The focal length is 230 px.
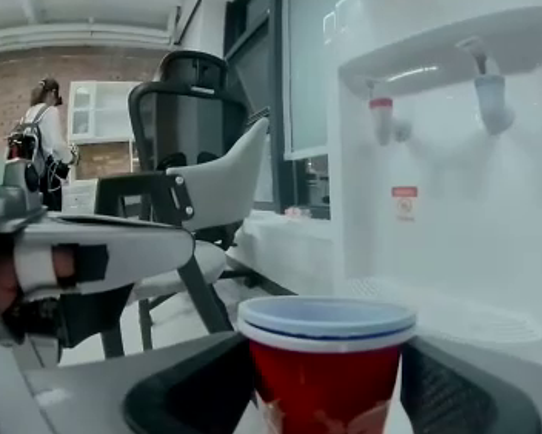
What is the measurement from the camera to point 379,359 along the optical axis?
0.062 metres

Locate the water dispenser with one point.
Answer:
(478, 202)

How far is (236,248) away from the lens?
1524 mm

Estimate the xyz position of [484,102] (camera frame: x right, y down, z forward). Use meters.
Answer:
(0.199, -0.117, 0.151)

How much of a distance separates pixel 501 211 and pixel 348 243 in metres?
0.186

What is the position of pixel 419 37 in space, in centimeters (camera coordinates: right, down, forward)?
(14.1, -19.0, 17.2)

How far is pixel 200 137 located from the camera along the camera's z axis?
0.966 meters

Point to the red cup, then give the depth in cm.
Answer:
(327, 413), 6.3 cm

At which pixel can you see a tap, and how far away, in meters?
[382, 116], 0.209 meters

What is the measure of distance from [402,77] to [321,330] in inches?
11.32

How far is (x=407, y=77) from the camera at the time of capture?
0.704 feet

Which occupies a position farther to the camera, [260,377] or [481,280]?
[481,280]

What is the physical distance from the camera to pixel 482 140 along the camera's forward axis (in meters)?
0.161

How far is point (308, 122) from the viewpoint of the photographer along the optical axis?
133.5 cm

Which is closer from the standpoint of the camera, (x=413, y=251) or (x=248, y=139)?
(x=413, y=251)

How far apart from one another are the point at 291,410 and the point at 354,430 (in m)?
0.025

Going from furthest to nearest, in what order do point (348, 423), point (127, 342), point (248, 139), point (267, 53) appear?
point (267, 53), point (127, 342), point (248, 139), point (348, 423)

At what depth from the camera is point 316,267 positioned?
91.0 cm

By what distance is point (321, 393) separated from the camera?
0.062 meters

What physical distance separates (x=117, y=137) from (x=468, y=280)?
10.636 ft
